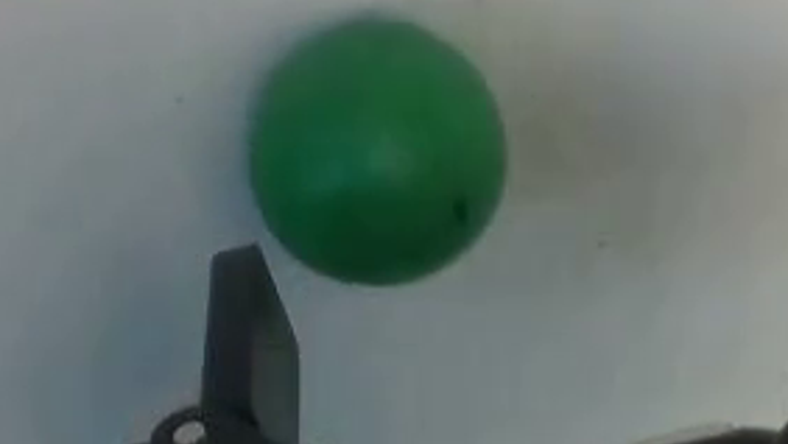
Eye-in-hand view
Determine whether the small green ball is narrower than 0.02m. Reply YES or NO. NO
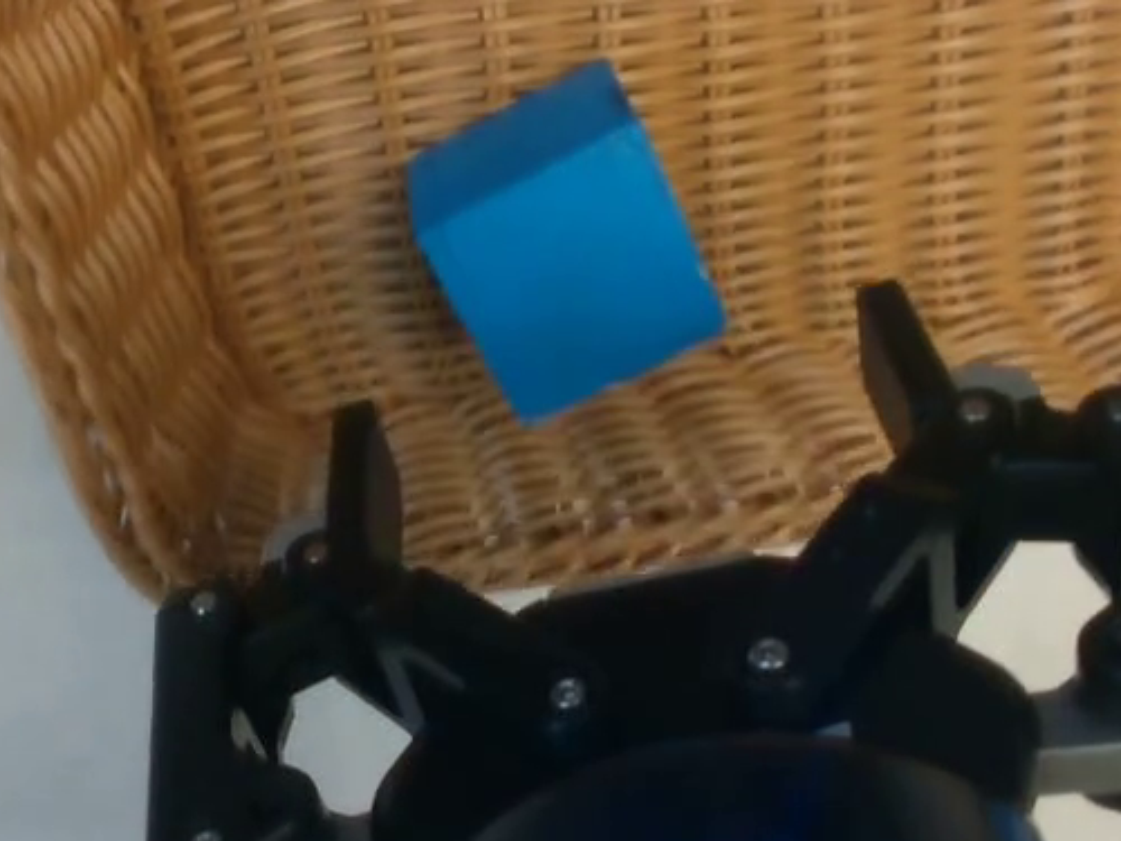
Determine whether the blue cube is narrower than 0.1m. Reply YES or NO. YES
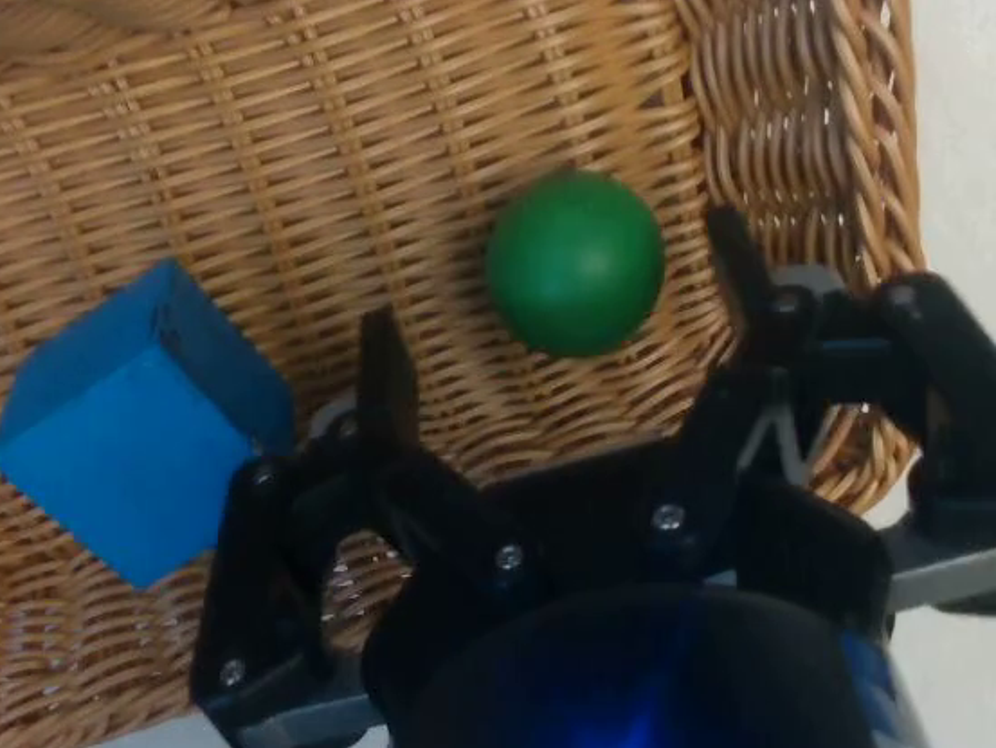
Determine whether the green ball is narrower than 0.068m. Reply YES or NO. YES
